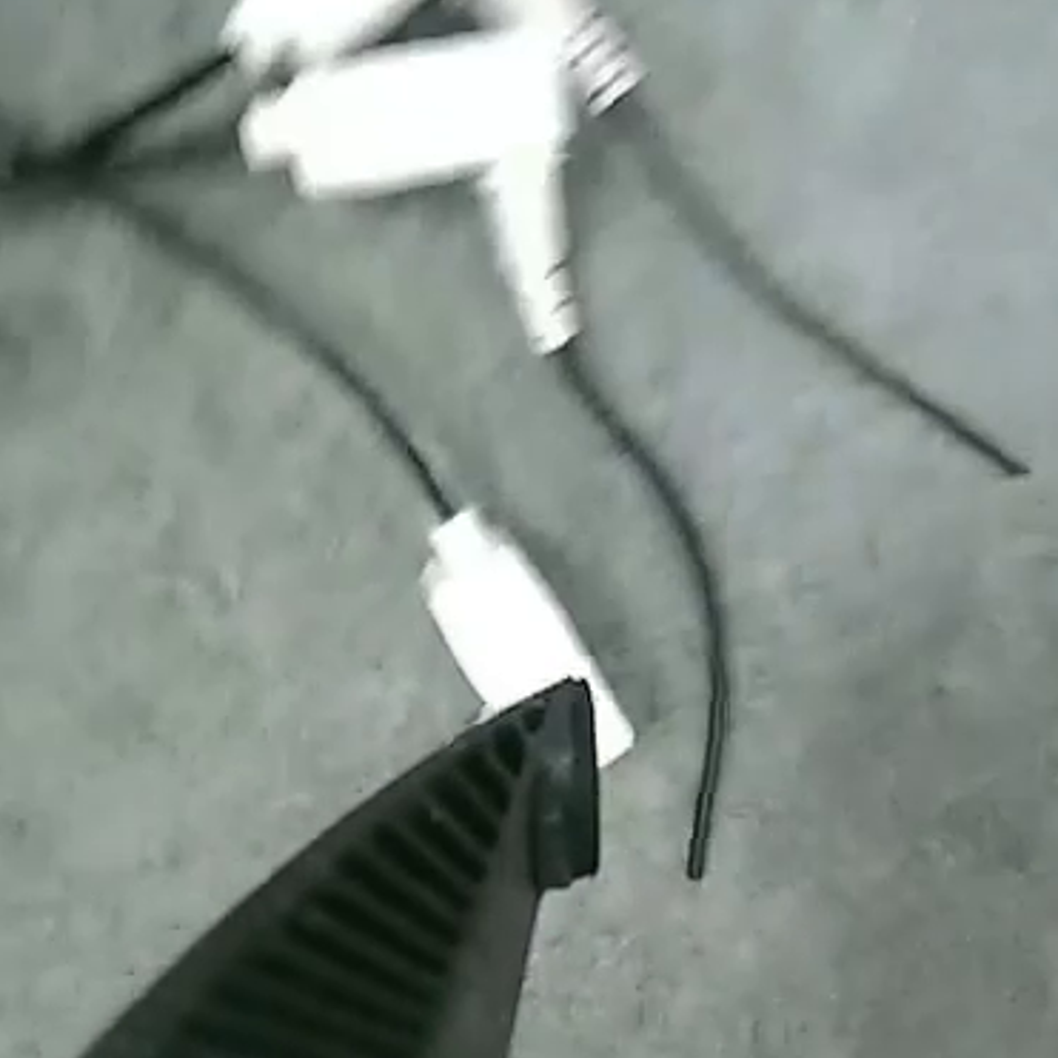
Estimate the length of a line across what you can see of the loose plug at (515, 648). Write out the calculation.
Real size ≈ 2.4 cm
Edge pixels: (467, 677), (567, 617)
Size in the image = √((567 - 467)² + (677 - 617)²) = 117 px
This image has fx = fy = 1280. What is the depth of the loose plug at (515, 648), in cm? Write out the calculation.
Depth = focal length · real size / size in the image = 1280 · 2.4 / 117 = 26.3 cm
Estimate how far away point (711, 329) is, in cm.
28.4
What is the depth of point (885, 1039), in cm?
30.9
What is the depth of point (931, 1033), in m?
0.313
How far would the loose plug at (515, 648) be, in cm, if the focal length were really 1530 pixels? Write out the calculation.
Depth = focal length · real size / size in the image = 1530 · 2.4 / 117 = 31.4 cm
